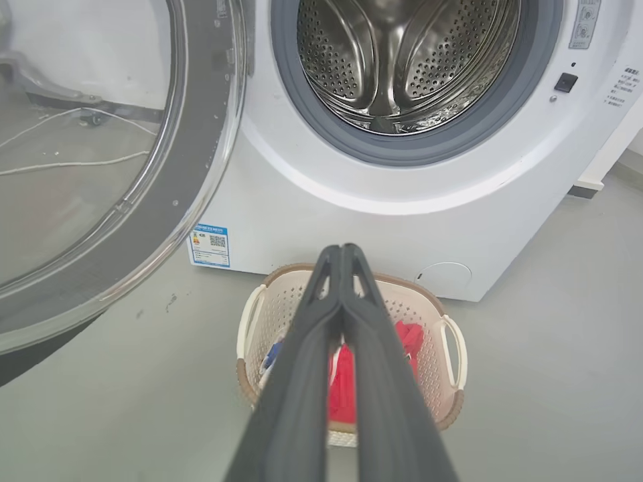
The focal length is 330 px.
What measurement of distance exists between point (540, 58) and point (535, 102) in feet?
0.186

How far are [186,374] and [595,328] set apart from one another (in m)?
0.879

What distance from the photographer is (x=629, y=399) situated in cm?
59.3

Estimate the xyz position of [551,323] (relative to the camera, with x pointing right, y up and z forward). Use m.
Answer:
(0.532, -0.194, 0.710)

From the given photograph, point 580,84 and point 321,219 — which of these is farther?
point 321,219

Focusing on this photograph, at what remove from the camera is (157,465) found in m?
0.460

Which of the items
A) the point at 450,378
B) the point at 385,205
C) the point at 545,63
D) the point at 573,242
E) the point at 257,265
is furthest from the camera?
the point at 573,242

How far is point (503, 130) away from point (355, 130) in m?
0.211

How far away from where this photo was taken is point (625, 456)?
514 millimetres

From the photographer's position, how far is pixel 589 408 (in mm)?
575

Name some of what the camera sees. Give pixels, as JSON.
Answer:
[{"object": "door", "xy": [65, 201]}]

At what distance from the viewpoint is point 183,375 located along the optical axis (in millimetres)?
548

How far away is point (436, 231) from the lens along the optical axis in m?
0.552

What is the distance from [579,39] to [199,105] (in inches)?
17.19

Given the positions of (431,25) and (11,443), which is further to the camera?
(431,25)

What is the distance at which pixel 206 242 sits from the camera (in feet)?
2.024

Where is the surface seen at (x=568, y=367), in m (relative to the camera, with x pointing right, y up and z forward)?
(0.513, -0.268, 0.633)

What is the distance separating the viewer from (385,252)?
0.594 metres
